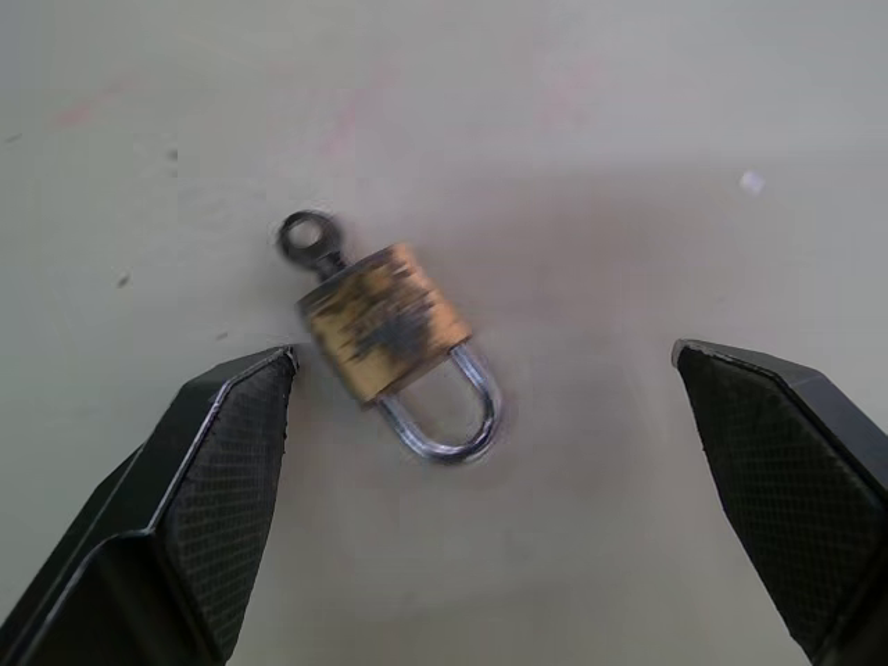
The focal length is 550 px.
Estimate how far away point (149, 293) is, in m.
0.108
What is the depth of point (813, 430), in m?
0.065
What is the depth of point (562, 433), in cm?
10.8
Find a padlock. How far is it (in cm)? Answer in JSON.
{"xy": [378, 318], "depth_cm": 10.1}
